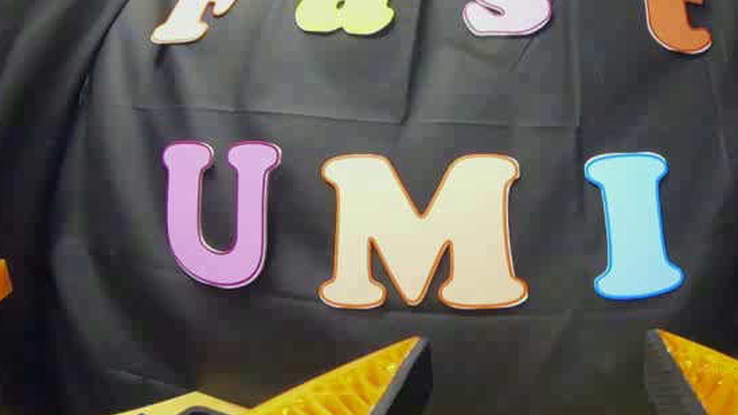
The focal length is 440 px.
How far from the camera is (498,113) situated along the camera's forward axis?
2.524ft

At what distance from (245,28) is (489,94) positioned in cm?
59.2

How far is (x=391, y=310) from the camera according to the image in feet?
2.428

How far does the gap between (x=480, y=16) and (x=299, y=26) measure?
407 millimetres

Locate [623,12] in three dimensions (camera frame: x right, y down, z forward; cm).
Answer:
(54.3, -50.2, 74.4)

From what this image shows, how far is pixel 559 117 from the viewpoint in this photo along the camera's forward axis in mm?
742

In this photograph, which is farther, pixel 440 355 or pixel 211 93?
pixel 211 93

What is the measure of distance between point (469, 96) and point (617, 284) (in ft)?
1.627

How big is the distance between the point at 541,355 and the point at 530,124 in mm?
494

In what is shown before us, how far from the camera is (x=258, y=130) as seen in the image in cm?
83.8

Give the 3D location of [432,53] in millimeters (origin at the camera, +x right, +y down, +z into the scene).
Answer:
(116, -357, 826)

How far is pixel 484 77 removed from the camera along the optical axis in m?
0.791

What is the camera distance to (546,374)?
686mm

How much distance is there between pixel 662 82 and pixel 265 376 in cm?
108.3

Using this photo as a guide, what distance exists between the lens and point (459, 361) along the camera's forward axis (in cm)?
71.4

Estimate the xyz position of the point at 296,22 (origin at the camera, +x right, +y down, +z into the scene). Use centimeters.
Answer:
(-19.5, -44.7, 88.2)

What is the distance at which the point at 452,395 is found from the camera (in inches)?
28.24

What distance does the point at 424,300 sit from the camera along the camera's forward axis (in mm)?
732

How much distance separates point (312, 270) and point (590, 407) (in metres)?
0.590

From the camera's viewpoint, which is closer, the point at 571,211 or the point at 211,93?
the point at 571,211
